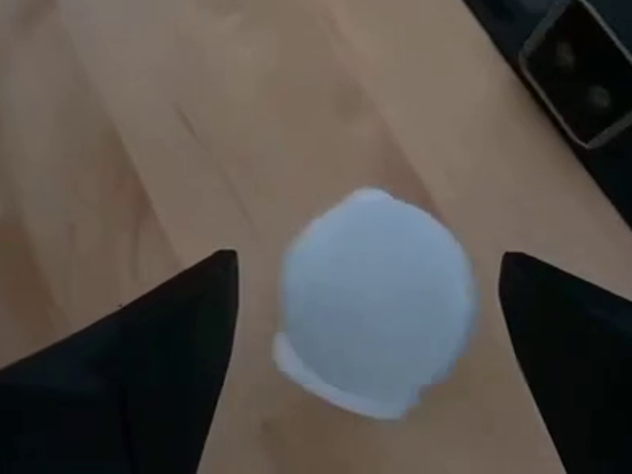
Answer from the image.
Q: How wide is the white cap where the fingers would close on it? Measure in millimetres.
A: 39 mm
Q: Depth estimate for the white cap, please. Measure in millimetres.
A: 105 mm
